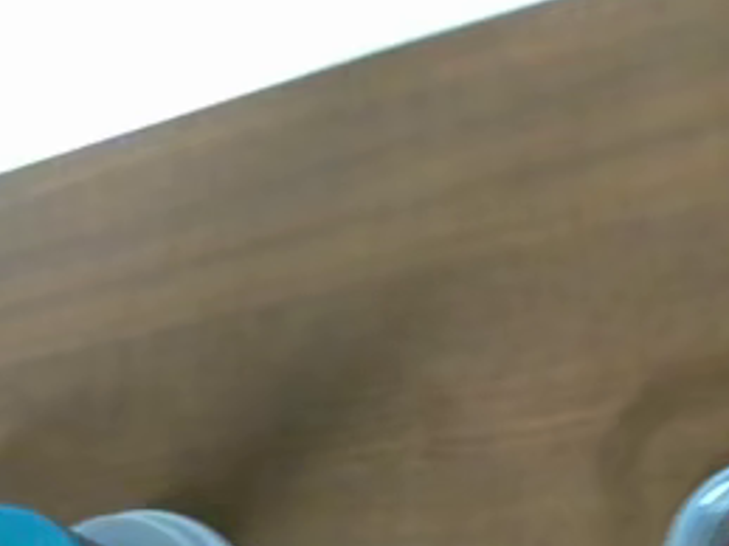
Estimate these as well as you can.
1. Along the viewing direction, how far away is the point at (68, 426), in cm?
~54.9 cm
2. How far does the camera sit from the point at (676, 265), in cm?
~40.5 cm
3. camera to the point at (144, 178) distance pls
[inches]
~23.8 in
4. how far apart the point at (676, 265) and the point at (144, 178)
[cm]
~34.5 cm
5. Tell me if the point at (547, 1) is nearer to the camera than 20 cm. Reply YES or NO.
NO
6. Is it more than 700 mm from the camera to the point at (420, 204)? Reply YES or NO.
NO
